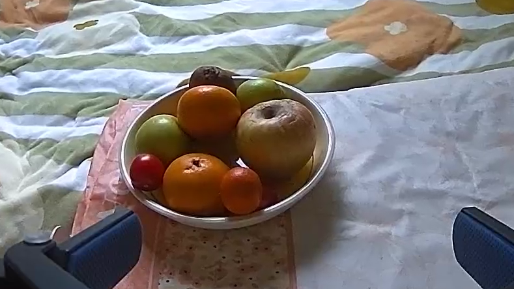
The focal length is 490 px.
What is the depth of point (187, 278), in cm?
37.0
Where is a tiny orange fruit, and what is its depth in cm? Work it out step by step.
Position in the image: (239, 186)
Opposite edges: (241, 167), (241, 214)
Apparent size = 214 - 167 = 47 px
True size ≈ 3.8 cm
Depth = focal length * true size / apparent size = 490 * 3.8 / 47 = 39.6 cm
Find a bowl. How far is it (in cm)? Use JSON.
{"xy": [322, 134], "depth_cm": 46.5}
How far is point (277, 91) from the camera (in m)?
0.49
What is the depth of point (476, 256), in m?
0.12
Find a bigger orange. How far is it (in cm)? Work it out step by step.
Position in the image: (206, 110)
Opposite edges: (176, 111), (240, 111)
Apparent size = 240 - 176 = 64 px
True size ≈ 5.9 cm
Depth = focal length * true size / apparent size = 490 * 5.9 / 64 = 45.2 cm
